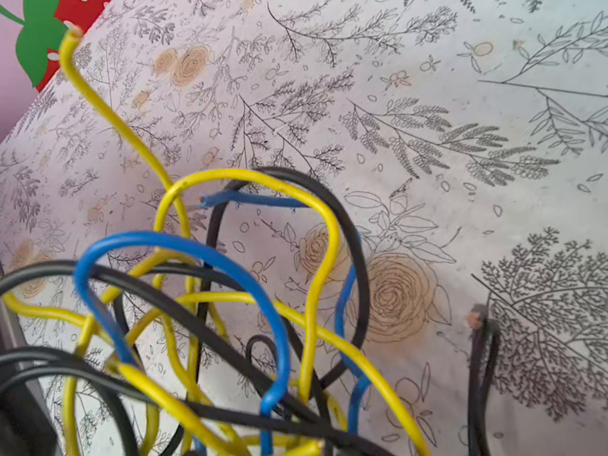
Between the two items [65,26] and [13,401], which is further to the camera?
[65,26]

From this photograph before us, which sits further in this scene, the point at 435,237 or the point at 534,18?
the point at 534,18

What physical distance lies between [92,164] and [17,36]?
0.28 meters

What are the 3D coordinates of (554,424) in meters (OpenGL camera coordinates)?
(0.080, -0.060, -0.147)

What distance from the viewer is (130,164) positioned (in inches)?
13.15

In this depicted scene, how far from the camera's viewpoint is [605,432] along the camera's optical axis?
0.14 meters

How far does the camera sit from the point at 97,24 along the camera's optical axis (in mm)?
497

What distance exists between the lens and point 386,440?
16.7 cm

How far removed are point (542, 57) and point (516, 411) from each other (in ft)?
0.48

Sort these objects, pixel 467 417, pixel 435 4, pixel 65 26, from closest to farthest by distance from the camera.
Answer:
1. pixel 467 417
2. pixel 435 4
3. pixel 65 26

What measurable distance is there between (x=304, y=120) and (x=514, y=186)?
123 mm

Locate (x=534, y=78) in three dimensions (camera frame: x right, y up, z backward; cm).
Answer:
(10.2, 6.3, -20.3)

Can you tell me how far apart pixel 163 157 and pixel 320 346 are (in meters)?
0.19

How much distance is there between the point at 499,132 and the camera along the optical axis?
0.20 meters

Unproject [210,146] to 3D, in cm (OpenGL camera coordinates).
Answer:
(-6.6, 5.3, -29.6)

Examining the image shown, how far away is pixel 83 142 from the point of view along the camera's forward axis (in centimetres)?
39.1

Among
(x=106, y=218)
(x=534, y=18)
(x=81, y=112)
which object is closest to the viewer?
(x=534, y=18)

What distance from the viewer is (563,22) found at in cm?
20.9

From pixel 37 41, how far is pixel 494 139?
22.50 inches

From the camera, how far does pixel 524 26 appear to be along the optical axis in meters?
0.22

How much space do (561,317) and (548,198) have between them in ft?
0.15

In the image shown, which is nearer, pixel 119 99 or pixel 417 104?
pixel 417 104

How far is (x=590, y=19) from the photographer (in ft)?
0.67
